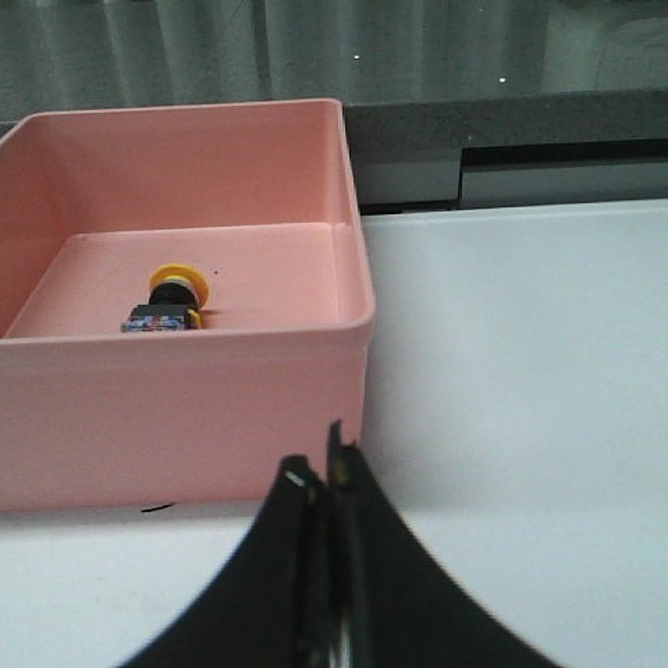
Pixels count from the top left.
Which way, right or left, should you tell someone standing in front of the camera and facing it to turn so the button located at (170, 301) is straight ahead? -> Right.
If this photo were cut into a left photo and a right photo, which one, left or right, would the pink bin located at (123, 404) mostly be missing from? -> Right.
